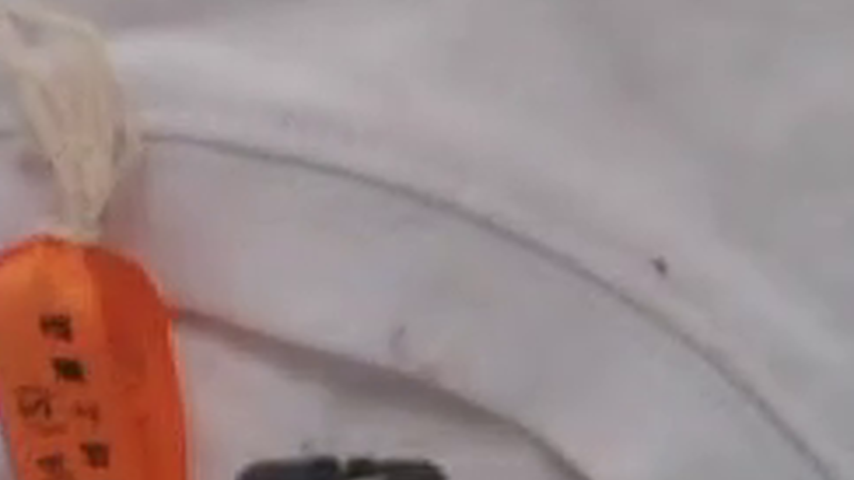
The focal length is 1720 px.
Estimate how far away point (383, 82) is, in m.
0.170
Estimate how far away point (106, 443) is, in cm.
16.4
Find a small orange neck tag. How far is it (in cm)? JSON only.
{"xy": [71, 320], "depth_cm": 15.9}
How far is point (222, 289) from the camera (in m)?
0.173
